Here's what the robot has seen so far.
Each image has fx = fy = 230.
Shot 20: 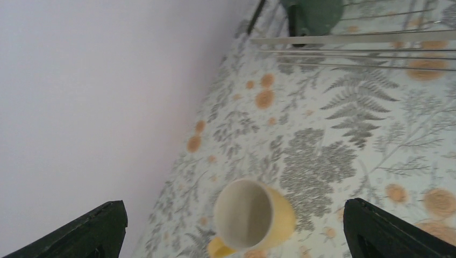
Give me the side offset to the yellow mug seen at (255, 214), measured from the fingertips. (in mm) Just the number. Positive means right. 35
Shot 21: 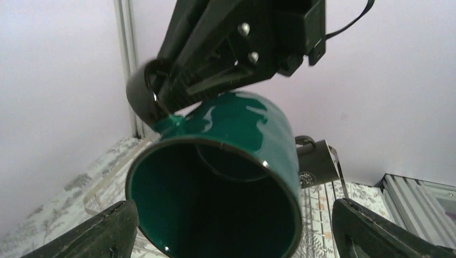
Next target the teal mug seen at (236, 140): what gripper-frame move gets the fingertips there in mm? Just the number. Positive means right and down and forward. (1, -26, 14)
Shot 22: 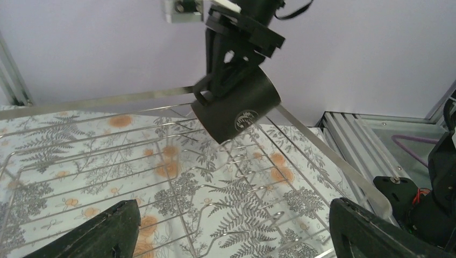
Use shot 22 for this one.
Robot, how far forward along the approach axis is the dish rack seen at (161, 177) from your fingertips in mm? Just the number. 236
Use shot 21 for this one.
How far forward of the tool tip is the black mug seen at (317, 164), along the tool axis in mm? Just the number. 296
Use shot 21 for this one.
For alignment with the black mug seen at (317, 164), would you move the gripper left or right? right
